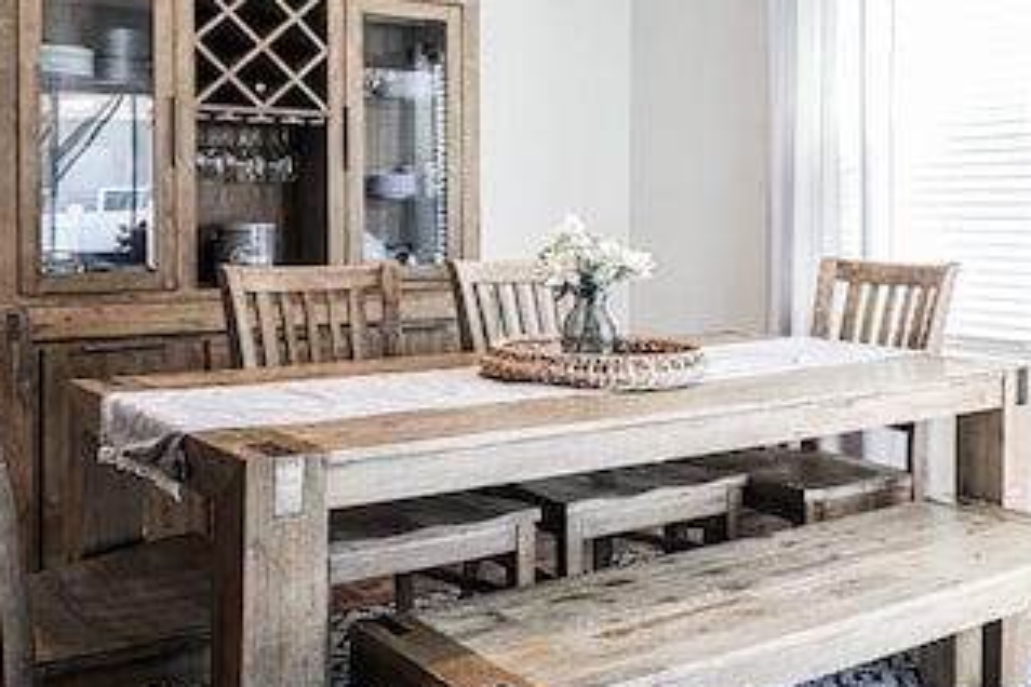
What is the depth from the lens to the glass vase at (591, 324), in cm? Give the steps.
Edges: (591, 286), (591, 354)
True size parallel to the image plane ≈ 14.8 cm
Size in the image = 354 − 286 = 68 px
Focal length ≈ 1200 px
Distance from the camera = focal length × true size ÷ size in the image = 1200 × 14.8 ÷ 68 = 261.2 cm
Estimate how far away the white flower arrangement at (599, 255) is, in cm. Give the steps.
Edges: (553, 230), (649, 277)
True size parallel to the image plane ≈ 22.7 cm
Size in the image = √((649 − 553)² + (277 − 230)²) = 107 px
Distance from the camera = focal length × true size ÷ size in the image = 1200 × 22.7 ÷ 107 = 254.6 cm
